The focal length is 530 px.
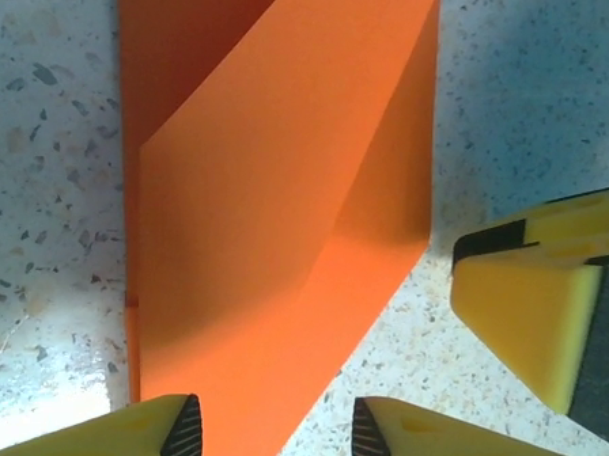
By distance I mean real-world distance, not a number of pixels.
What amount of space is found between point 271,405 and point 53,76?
103mm

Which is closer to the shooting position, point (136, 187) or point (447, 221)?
point (136, 187)

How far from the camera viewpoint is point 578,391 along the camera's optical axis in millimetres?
119

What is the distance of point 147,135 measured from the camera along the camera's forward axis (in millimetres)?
119

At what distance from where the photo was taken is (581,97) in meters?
0.205

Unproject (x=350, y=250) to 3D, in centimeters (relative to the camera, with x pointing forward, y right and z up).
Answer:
(15.7, 1.3, -0.7)

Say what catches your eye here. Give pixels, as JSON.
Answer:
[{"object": "folded paper", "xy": [269, 174]}]

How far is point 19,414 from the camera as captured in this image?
4.53 inches

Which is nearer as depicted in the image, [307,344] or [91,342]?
[91,342]

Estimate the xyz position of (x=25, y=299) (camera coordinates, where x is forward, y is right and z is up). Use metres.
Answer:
(0.111, -0.061, -0.016)

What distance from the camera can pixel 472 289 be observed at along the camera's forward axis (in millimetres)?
140

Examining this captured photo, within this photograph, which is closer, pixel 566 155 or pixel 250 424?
pixel 250 424

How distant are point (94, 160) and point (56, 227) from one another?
17 mm

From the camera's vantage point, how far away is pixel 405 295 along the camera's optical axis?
0.572 ft

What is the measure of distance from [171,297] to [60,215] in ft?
0.102

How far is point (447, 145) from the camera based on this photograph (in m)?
0.172

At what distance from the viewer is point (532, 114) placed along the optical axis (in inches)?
7.54

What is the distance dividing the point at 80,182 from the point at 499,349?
107mm
